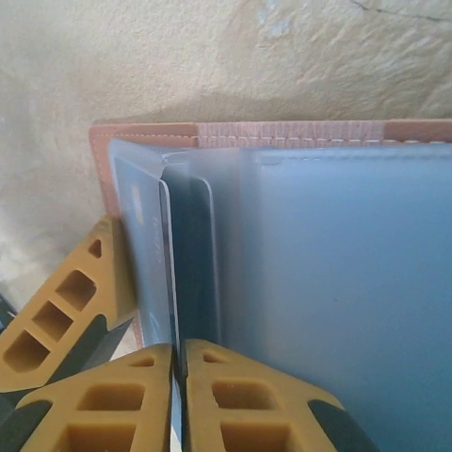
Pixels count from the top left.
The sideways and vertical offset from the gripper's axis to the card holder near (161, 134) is 6 mm left and 47 mm up.
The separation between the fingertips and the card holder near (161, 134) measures 62 mm.
